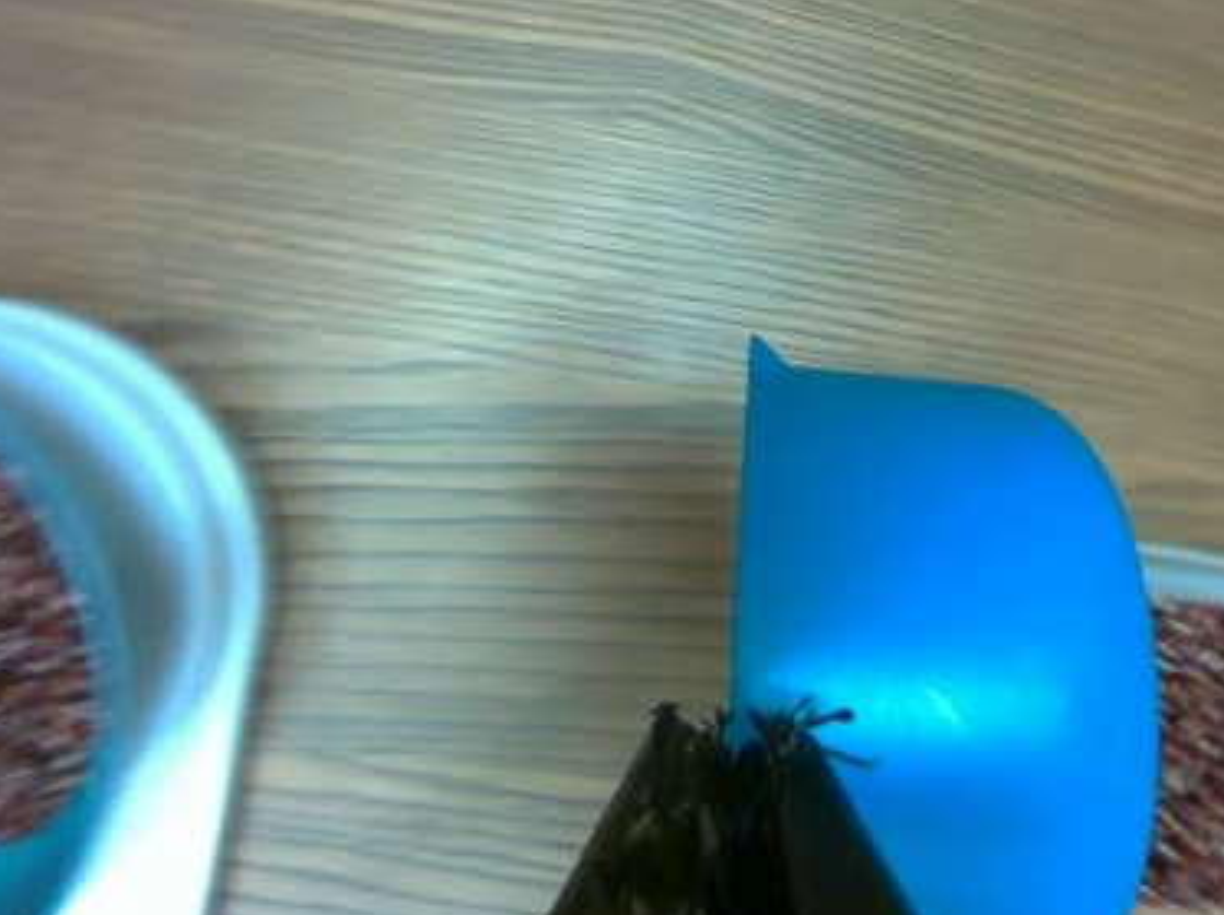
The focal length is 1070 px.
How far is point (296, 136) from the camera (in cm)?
30.8
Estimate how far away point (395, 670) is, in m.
0.313
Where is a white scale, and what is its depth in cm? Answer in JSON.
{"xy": [159, 477], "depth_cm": 26.7}
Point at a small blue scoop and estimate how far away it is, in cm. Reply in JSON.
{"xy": [940, 555], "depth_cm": 11.4}
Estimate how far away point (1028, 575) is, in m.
0.113
